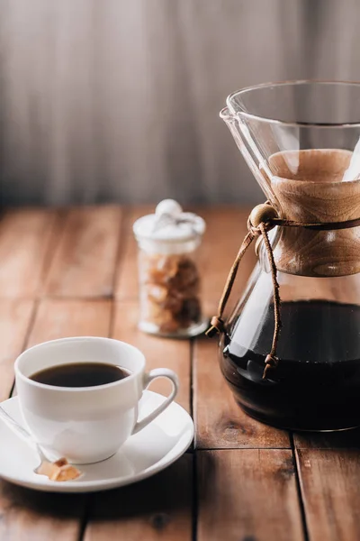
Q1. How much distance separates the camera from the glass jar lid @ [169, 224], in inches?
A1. It's 46.3 inches away.

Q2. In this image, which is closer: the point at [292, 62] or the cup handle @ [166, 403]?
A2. Closer: the cup handle @ [166, 403]

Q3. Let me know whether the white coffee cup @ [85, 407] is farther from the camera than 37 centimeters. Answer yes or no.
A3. yes

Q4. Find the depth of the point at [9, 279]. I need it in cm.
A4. 129.6 centimeters, roughly.

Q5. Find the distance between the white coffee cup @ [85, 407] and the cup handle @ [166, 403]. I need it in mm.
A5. Roughly 67 millimeters.

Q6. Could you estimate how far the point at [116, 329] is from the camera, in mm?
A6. 1172 millimeters from the camera.

